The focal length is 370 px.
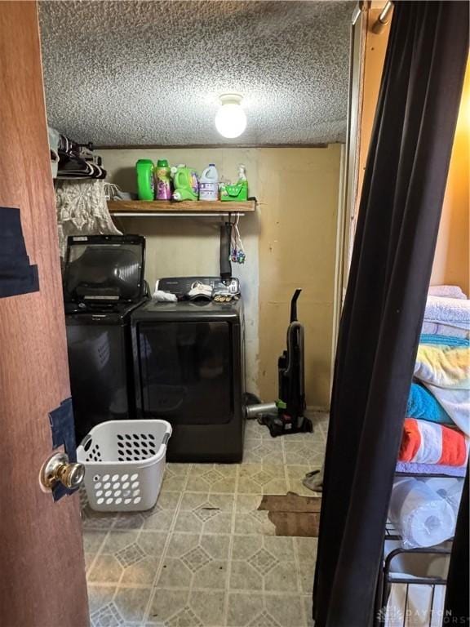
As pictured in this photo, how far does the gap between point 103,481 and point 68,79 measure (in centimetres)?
190

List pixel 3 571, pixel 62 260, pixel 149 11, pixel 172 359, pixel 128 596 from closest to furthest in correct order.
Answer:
pixel 3 571
pixel 149 11
pixel 128 596
pixel 172 359
pixel 62 260

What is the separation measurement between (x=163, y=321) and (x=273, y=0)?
63.9 inches

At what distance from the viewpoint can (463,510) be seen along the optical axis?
644mm

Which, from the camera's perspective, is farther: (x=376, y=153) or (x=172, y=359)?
(x=172, y=359)

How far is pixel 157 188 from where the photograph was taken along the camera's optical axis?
8.53 feet

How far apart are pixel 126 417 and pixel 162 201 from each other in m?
1.48

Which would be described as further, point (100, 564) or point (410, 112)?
point (100, 564)

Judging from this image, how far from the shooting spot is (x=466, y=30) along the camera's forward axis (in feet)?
2.27

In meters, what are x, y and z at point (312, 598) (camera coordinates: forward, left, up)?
(1.49, -0.31, -1.16)

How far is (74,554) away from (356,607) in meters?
0.69

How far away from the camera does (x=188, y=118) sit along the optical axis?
215 cm

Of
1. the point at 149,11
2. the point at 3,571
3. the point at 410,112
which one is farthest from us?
the point at 149,11

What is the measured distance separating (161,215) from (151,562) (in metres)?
2.15

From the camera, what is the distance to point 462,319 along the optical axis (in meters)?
1.00

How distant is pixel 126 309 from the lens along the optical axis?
236 cm

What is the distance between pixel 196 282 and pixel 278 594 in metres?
1.95

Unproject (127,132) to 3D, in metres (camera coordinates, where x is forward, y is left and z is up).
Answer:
(2.42, 0.71, 1.19)

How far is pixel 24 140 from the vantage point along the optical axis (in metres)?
0.68

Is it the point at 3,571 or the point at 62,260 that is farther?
the point at 62,260

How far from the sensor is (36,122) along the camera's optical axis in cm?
71

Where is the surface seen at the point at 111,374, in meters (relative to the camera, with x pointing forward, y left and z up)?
(2.27, 0.76, -0.38)

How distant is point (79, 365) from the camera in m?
2.26
